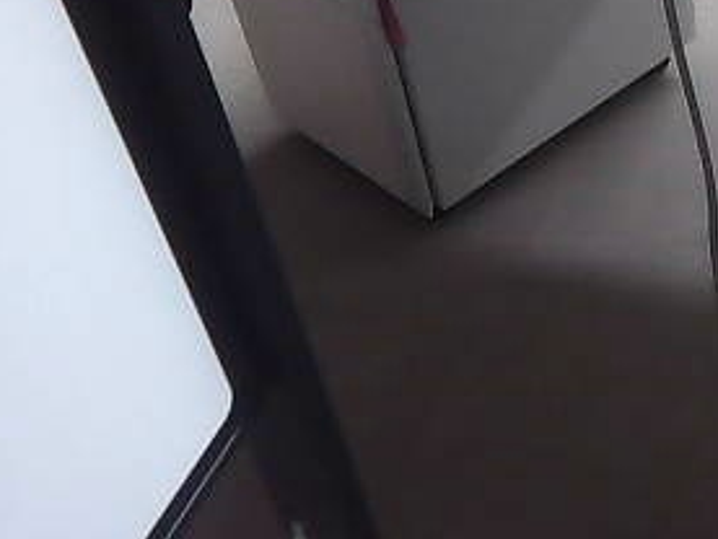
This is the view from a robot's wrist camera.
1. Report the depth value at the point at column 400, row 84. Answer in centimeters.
146.6 centimeters, roughly.
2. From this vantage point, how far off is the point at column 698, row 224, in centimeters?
Maybe 148.7 centimeters.
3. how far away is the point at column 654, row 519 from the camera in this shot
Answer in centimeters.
It's 119.9 centimeters away.
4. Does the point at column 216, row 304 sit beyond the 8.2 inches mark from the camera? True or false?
true
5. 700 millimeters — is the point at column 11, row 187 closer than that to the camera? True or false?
true
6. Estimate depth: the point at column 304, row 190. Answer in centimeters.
Its depth is about 174.2 centimeters.
